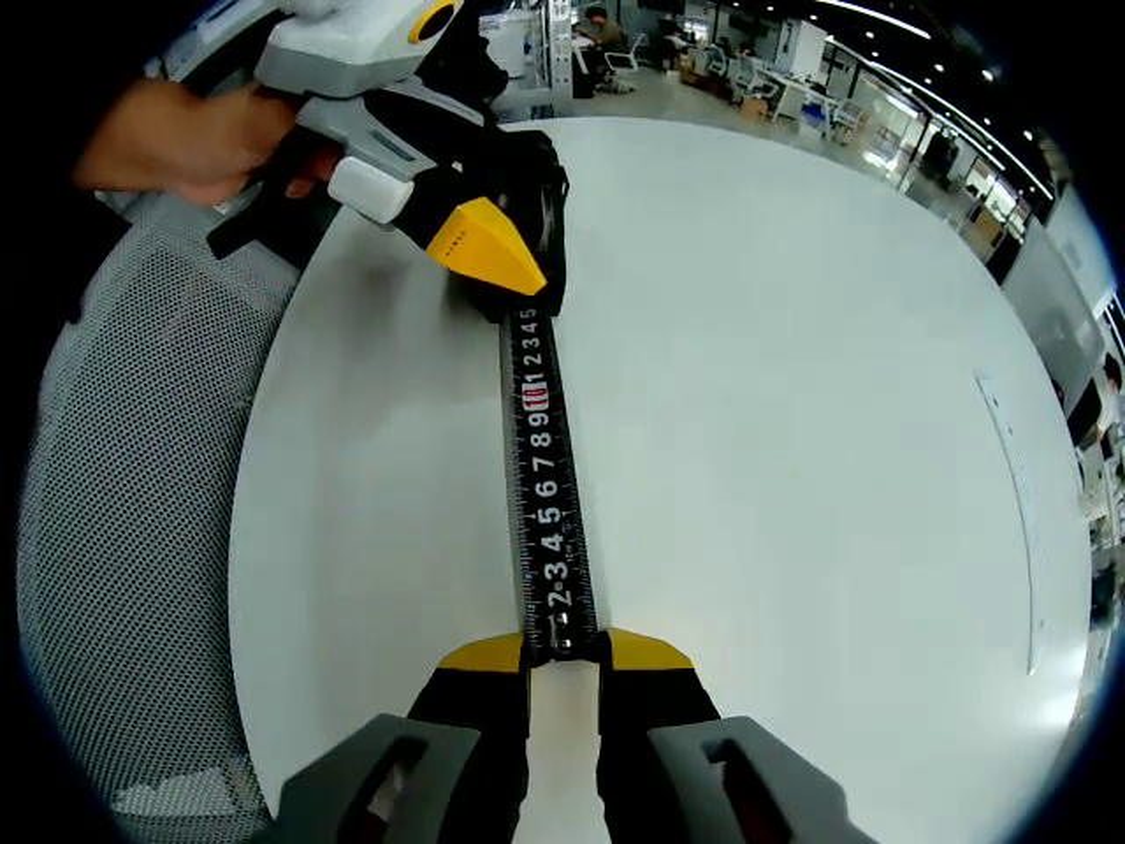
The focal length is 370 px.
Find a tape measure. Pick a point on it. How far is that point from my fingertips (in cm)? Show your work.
Where the fingertips would meet: at (578, 616), depth ≈ 12.5 cm
Tape measure: at (559, 623), depth ≈ 10.7 cm
Forward = object depth − fingertip depth = 10.7 − 12.5 = -1.8 cm
Right of the fingertips ≈ -0.7 cm
Down from the fingertips ≈ -0.7 cm
Total distance = √(forward² + right² + down²) = √((-1.8)² + (-0.7)² + (-0.7)²) = 2.1 cm
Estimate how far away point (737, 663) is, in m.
0.116
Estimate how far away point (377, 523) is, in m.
0.141
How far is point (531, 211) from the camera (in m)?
0.147
